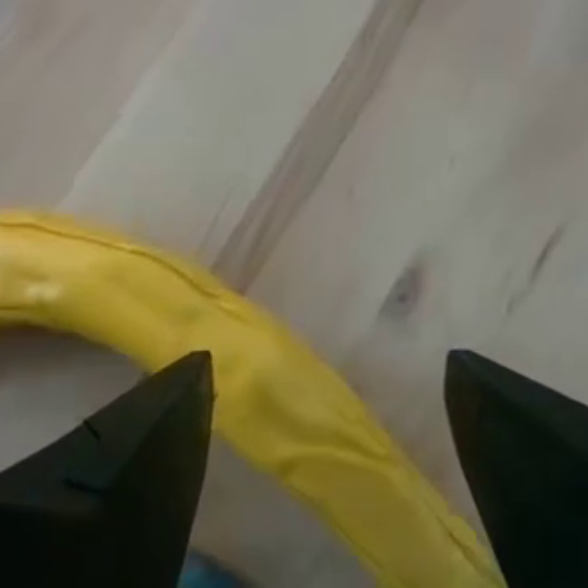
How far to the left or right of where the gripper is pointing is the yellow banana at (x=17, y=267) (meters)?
Just about 0.064 meters to the left.
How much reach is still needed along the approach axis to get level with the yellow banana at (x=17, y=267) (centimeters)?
1.6 centimeters from the fingertips.
